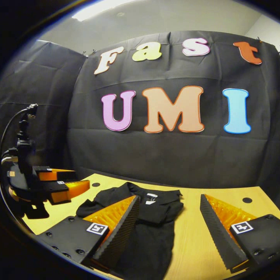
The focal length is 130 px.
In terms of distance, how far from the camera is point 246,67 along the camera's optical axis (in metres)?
0.531

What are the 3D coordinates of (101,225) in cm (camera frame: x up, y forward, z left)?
(-6.8, 6.9, 3.2)

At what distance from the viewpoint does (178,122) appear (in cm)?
76.1

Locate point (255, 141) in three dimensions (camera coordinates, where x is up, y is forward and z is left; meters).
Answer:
(0.010, 0.564, -0.715)

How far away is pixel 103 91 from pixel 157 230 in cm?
108.4

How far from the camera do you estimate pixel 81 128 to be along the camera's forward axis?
3.572 ft

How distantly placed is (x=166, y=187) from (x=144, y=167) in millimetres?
237

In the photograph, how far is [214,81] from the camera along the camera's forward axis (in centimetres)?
65.2

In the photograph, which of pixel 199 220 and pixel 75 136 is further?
pixel 75 136

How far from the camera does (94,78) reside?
3.351 ft

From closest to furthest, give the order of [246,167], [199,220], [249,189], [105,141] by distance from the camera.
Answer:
[199,220]
[249,189]
[246,167]
[105,141]

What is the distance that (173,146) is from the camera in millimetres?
784

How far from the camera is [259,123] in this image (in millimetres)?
546

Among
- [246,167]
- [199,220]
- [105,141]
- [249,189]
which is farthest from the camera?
[105,141]

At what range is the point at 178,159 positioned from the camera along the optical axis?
0.776m

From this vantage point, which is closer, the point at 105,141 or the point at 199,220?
the point at 199,220

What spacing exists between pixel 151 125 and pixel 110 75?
635 mm

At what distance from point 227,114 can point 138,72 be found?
0.698 meters

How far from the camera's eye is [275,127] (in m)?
0.488

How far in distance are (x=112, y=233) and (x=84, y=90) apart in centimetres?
129.8

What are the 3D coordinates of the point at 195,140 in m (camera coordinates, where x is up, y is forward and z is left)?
(0.004, 0.728, -0.337)

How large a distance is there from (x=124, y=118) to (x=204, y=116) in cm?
53.3
